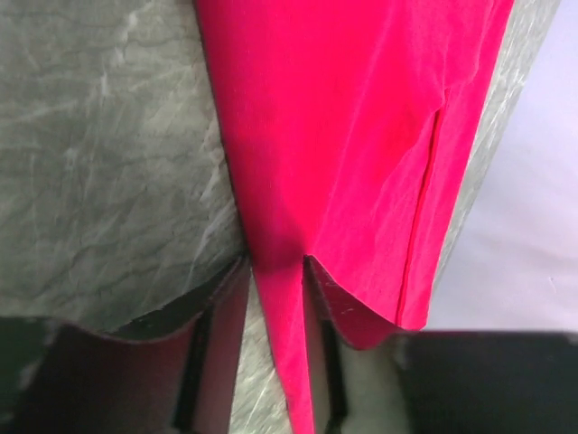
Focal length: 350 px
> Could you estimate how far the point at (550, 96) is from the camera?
About 18.6 in from the camera.
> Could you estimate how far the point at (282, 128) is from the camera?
About 4.9 in from the camera.
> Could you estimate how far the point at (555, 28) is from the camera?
About 18.1 in from the camera.
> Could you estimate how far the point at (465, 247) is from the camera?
About 22.3 in from the camera.
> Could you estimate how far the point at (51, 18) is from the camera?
About 2.8 in from the camera.
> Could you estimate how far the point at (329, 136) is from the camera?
About 5.8 in from the camera.
